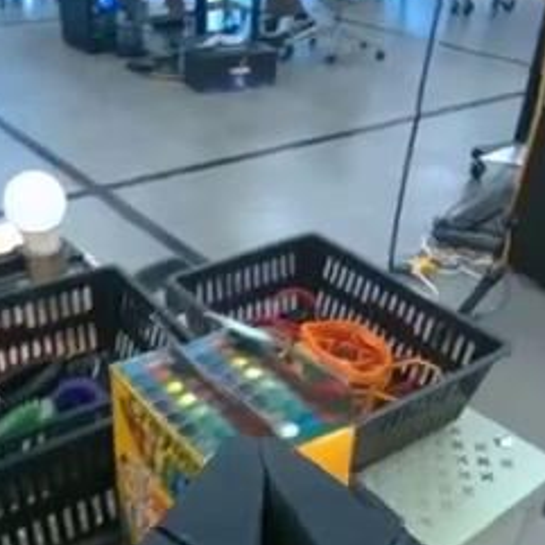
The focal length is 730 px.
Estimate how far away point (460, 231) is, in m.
2.792
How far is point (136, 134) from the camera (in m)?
3.708
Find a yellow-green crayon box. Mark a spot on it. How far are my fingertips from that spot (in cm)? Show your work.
Where the fingertips would meet: pixel (267, 466), depth ≈ 10.9 cm
Yellow-green crayon box: pixel (215, 390), depth ≈ 25.4 cm
Ahead = object depth - fingertip depth = 25.4 - 10.9 = 14.5 cm
Right of the fingertips ≈ -0.4 cm
Down from the fingertips ≈ -0.2 cm
Straight-line distance = √(ahead² + right² + down²) = √(14.5² + (-0.4)² + (-0.2)²) = 14.5 cm
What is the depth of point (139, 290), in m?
0.396
